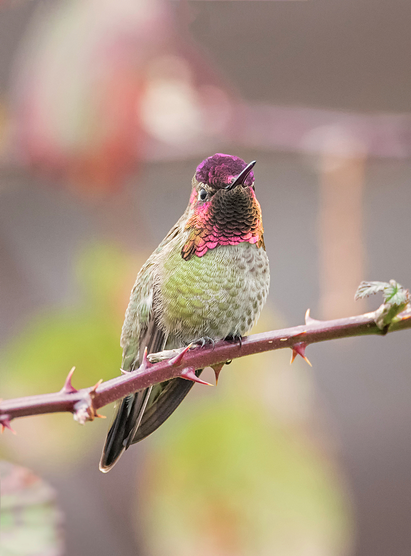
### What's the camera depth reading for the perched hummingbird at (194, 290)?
0.193 m

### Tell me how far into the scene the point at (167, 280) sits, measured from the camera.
0.188 m

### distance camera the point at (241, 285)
0.198 m

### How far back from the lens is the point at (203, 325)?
0.197 m

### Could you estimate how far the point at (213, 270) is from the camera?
0.193 m

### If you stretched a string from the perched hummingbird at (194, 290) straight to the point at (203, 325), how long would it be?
0.010 m

